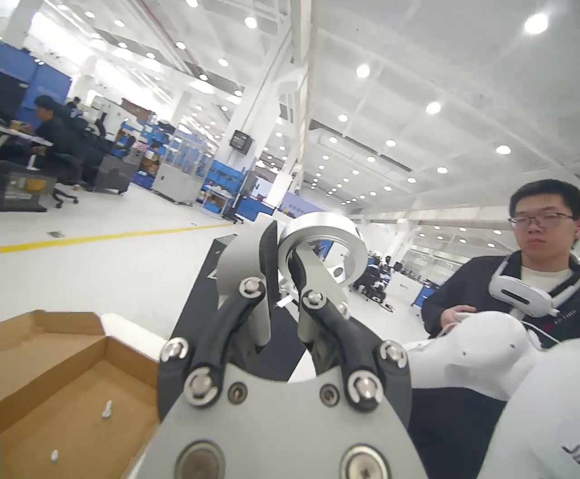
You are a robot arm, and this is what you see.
**Of the two, the spot at (445, 43) and the spot at (358, 290), which is closest to the camera?**
the spot at (445, 43)

**Of the two, the spot at (308, 39) and the spot at (170, 120), which is closest to the camera?**
the spot at (308, 39)

**Of the two, the spot at (64, 430) and the spot at (449, 132), which is closest to the camera?**
the spot at (64, 430)

**How far is it from the spot at (308, 39) over to the spot at (445, 43)?**
roughly 2.75 meters

**What depth does the camera see the spot at (86, 93) at?**
roughly 5.22 meters

**Please give distance of the spot at (86, 93) from the spot at (64, 430).**
roughly 8.07 meters

